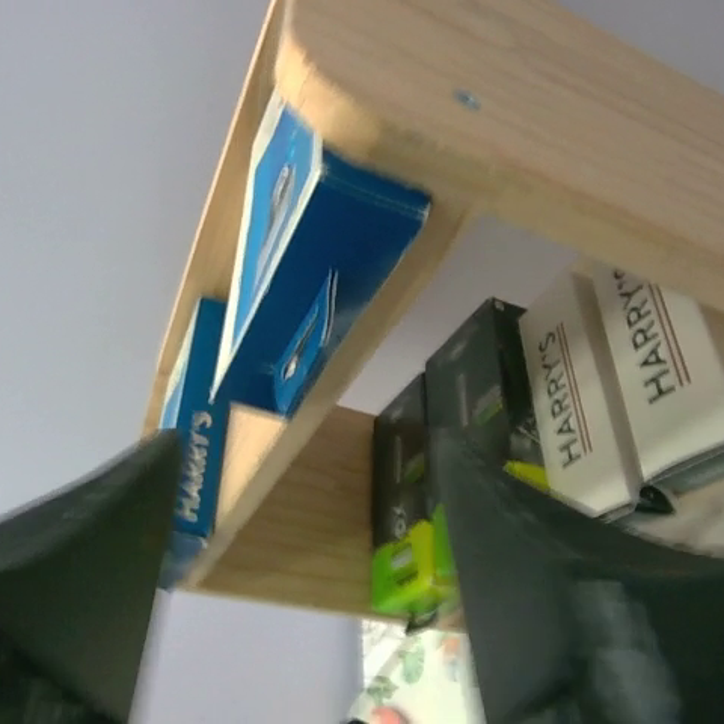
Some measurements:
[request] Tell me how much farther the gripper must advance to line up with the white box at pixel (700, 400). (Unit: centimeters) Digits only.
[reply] 8
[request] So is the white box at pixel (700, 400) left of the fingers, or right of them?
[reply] right
